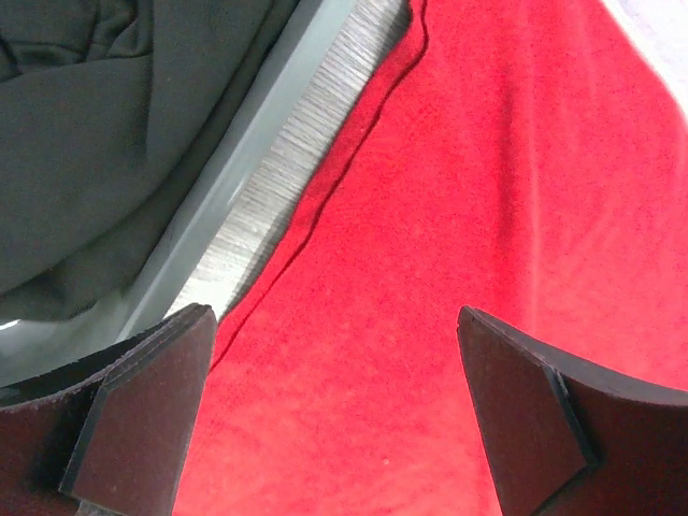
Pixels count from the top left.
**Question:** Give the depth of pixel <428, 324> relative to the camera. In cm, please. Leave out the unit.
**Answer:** 24.4

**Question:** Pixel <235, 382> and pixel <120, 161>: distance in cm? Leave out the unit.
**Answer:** 12.4

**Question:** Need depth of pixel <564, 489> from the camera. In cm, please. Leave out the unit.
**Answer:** 8.0

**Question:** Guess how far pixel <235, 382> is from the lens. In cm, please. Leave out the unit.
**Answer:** 21.4

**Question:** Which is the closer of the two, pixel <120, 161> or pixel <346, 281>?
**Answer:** pixel <120, 161>

